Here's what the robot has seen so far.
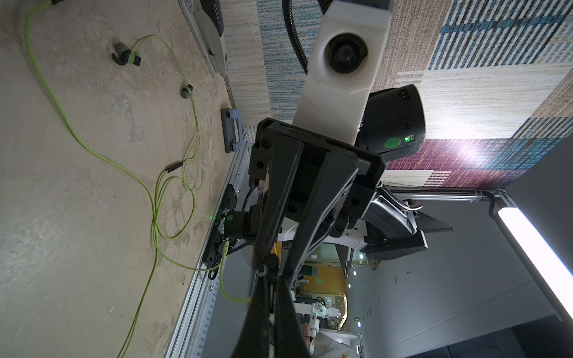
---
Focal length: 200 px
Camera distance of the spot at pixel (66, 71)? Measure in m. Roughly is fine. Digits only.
0.17
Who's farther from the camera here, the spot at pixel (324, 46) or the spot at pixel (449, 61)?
spot at pixel (449, 61)
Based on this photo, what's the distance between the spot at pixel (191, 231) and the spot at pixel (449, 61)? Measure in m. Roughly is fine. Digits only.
0.66
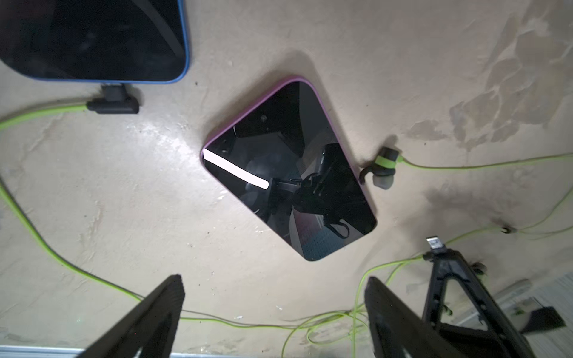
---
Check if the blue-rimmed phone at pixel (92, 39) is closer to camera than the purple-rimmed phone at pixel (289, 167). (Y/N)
Y
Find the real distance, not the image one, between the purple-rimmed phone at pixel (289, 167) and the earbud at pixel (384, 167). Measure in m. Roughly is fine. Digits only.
0.07
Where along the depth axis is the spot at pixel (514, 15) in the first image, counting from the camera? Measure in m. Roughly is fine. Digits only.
0.40
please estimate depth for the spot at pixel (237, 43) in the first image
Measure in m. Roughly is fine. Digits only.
0.48
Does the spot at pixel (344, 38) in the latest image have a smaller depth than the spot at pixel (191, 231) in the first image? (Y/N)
Y
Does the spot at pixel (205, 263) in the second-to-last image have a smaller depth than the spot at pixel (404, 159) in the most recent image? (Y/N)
N
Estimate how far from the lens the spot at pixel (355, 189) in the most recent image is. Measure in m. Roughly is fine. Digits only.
0.15
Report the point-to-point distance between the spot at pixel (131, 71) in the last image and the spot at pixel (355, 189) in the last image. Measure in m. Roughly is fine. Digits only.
0.14
